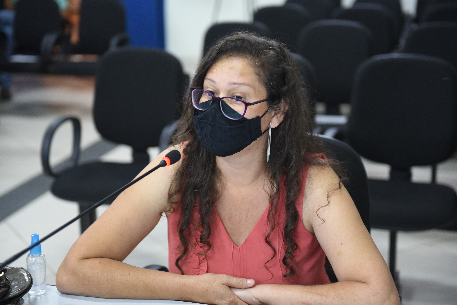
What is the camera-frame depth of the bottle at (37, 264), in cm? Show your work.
Edges: (35, 233), (37, 295)
True span across the line of sight ~ 11.6 cm
Span in pixels = sqrt((37 - 35)**2 + (295 - 233)**2) = 62 px
Focal length ~ 840 px
Depth = focal length * true span / span in pixels = 840 * 11.6 / 62 = 157.2 cm
